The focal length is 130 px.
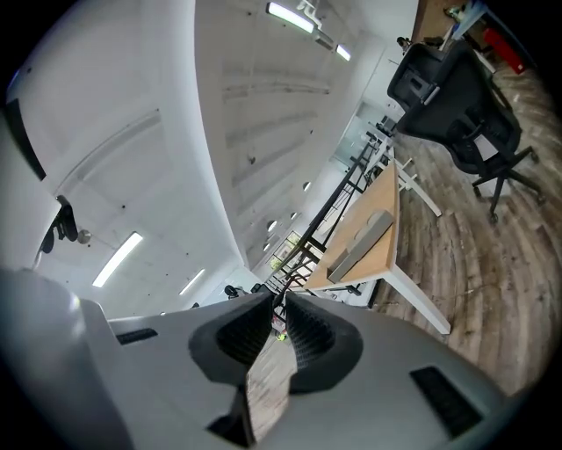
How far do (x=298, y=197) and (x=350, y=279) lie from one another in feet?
27.320

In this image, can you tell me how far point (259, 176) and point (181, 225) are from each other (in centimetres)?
310.8

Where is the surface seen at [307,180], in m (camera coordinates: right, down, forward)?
(1.613, -2.797, 7.387)

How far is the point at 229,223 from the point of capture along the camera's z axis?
229.1 cm

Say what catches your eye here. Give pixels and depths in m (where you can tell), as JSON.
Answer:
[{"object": "chair", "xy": [456, 89]}, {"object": "box", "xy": [360, 235], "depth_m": 0.548}, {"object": "table", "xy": [377, 211]}]

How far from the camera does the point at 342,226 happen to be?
4.313 feet

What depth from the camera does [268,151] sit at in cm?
410.6

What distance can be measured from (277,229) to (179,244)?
224.86 inches

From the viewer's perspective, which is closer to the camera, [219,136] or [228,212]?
[219,136]

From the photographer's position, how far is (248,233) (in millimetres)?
6851

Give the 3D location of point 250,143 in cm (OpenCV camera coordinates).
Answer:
(-80.7, -234.1, 325.3)

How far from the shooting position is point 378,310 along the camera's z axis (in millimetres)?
960

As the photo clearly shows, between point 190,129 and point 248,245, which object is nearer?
point 190,129

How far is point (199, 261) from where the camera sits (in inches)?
196.14

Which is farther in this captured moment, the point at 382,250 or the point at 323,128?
the point at 323,128

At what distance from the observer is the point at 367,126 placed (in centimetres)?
440.5

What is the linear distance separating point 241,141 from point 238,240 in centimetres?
252.1

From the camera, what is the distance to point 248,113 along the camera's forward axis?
246.7 centimetres
